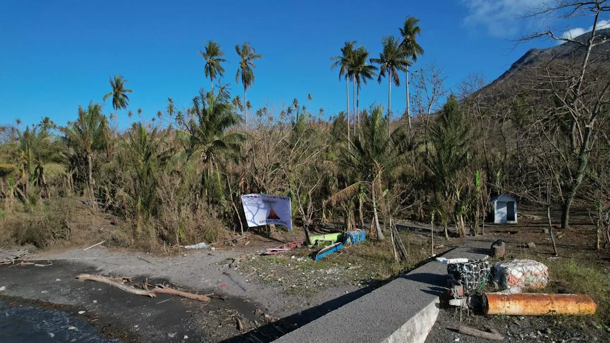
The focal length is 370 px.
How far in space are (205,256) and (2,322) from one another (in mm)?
6257

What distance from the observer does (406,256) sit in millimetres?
10953

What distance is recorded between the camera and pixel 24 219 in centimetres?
1681

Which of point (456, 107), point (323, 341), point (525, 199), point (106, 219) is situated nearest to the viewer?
point (323, 341)

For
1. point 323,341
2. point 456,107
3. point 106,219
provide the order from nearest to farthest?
1. point 323,341
2. point 456,107
3. point 106,219

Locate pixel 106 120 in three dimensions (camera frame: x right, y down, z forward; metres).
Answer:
(-12.69, -3.24, 23.45)

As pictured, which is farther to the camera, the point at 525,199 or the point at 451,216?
the point at 525,199

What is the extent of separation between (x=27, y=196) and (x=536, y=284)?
2659 centimetres

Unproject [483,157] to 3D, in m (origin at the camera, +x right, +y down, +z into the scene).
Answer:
(11.94, -0.91, 24.61)

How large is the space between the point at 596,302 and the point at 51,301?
1292 cm

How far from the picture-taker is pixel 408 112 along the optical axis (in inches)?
1308

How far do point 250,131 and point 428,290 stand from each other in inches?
536

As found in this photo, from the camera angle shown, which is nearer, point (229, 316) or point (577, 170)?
point (229, 316)

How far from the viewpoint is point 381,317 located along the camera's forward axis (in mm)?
6156

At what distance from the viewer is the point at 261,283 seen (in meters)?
10.4

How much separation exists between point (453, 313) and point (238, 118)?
13.6 metres

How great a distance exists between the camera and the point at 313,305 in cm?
860

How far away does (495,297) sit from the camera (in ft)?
22.0

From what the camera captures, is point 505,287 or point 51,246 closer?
point 505,287

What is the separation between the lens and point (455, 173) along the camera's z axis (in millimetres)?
15875

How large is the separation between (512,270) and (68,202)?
59.9 feet

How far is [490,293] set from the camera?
6824 mm

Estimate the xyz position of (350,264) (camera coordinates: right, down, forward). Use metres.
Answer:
(1.47, 2.98, 11.76)
